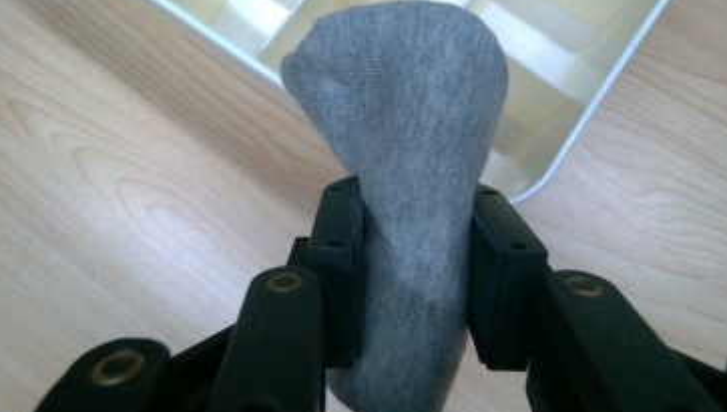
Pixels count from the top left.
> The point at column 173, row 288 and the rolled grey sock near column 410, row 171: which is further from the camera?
The point at column 173, row 288
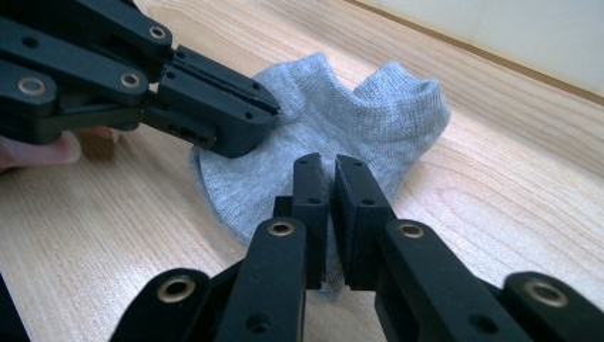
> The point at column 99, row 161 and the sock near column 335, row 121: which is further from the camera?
The point at column 99, row 161
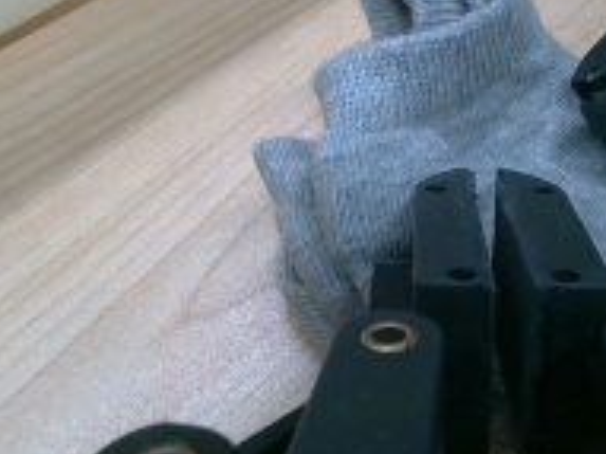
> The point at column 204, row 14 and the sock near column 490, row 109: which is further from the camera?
The point at column 204, row 14
